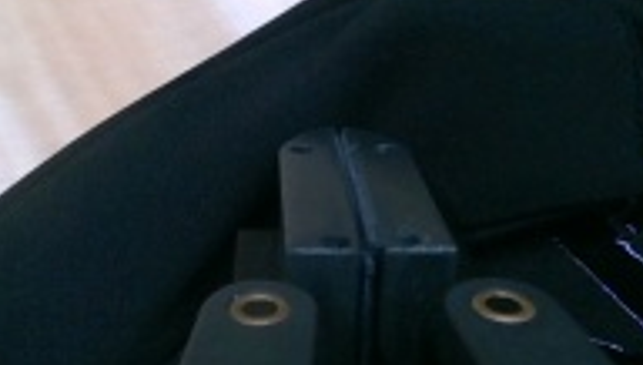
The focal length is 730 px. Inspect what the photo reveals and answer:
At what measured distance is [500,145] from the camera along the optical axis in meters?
0.109

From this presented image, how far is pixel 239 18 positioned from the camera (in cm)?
13.4

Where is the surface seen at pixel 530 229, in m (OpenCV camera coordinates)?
(0.029, 0.006, 0.102)

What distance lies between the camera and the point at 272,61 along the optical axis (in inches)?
4.40

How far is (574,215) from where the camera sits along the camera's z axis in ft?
0.339

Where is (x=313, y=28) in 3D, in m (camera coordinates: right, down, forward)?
(-0.001, -0.025, 0.116)

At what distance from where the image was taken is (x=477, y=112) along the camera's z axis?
11.2 cm

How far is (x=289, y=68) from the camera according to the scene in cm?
11.1

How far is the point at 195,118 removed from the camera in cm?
10.5

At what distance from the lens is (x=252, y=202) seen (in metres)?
0.099

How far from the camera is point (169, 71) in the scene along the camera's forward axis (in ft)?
0.427

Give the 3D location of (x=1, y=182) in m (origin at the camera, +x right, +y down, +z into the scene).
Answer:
(-0.056, 0.000, 0.124)
